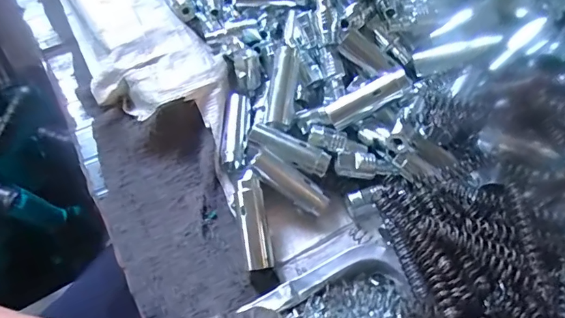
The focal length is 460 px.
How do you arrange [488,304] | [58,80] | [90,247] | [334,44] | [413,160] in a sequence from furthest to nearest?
1. [90,247]
2. [58,80]
3. [334,44]
4. [413,160]
5. [488,304]

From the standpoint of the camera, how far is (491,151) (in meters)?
0.328

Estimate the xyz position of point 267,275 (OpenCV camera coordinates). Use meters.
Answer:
(-0.011, 0.091, 0.360)

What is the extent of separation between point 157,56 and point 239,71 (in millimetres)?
76

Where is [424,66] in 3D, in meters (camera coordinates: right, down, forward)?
(0.120, -0.078, 0.389)

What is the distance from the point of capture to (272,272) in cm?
35.9

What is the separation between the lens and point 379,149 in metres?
0.393

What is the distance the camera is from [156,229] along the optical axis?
1.243ft

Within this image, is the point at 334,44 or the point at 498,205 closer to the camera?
the point at 498,205

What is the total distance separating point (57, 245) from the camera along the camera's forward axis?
615 mm

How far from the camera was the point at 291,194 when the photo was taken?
372 millimetres

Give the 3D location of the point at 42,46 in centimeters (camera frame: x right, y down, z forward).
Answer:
(-25.6, -12.1, 49.2)

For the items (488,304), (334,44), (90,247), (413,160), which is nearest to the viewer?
(488,304)

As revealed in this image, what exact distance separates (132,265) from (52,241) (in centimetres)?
30.9

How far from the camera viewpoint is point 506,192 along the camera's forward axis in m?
0.322

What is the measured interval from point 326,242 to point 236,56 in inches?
7.38

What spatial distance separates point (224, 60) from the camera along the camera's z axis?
429mm

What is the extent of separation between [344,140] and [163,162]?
16.1 cm

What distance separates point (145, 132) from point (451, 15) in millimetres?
283

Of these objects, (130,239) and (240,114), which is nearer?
(130,239)

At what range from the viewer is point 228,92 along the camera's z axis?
420 millimetres

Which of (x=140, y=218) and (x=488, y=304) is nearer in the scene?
(x=488, y=304)

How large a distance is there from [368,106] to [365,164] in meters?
0.047
